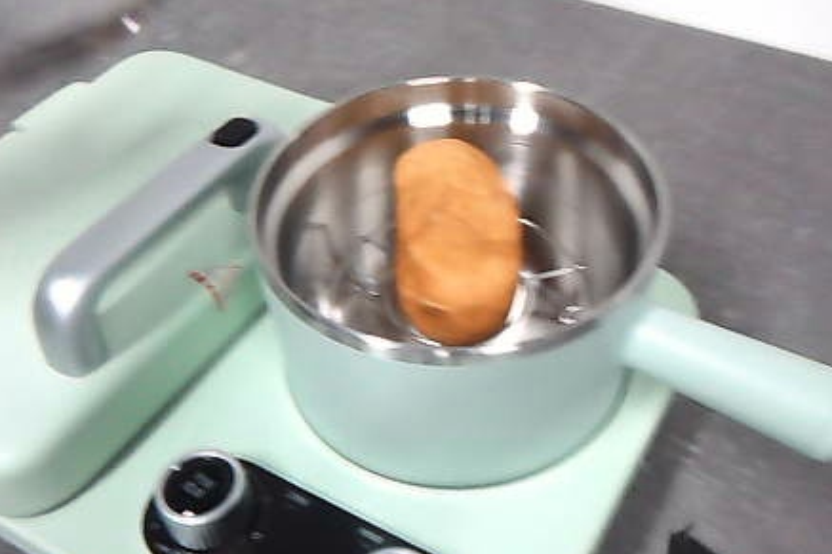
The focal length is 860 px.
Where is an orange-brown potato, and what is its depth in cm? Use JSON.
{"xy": [455, 238], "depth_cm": 31.6}
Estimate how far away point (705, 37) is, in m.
0.660
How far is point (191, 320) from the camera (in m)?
0.362
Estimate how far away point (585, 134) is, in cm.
34.8
